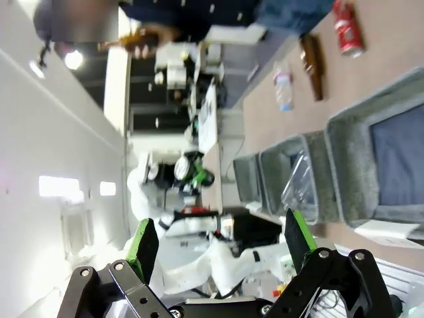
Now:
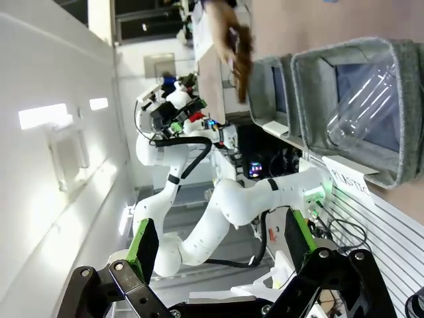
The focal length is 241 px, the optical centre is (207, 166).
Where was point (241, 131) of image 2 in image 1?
[236, 219]
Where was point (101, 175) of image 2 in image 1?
[102, 255]
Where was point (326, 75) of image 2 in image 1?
[284, 163]
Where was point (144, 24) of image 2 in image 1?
[156, 121]
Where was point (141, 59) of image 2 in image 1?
[150, 152]
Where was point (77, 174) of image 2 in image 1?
[82, 249]
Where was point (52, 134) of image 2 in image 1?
[64, 207]
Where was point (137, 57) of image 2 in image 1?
[146, 150]
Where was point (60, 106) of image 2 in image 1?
[74, 181]
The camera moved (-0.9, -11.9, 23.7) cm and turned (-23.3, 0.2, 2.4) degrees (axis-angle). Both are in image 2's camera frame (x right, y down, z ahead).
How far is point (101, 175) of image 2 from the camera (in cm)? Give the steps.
Match in image 1: (102, 255)
Lens distortion: too large to triangulate
Depth by eye ≈ 325.3 cm
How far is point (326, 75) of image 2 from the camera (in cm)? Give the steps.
Match in image 1: (284, 163)
Lens distortion: too large to triangulate
Depth by eye ≈ 41.1 cm
